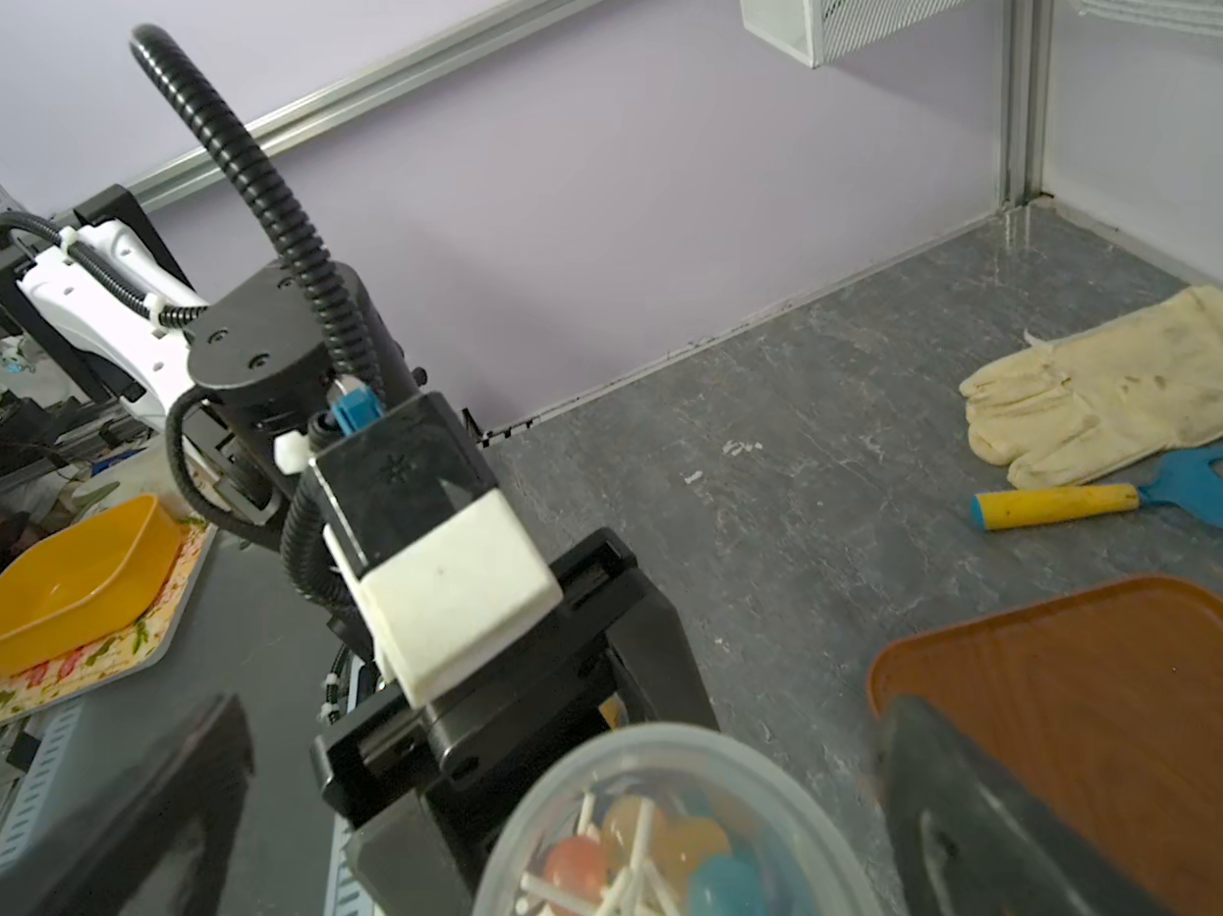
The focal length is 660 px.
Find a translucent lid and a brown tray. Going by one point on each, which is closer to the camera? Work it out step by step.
Translucent lid: pixel (692, 835), depth: about 10.6 cm
Brown tray: pixel (1124, 688), depth: about 39.8 cm
Depths: 10.6 < 39.8
Closer to the camera: translucent lid
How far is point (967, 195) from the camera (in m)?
0.781
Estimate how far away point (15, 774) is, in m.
0.680
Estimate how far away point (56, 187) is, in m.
0.636
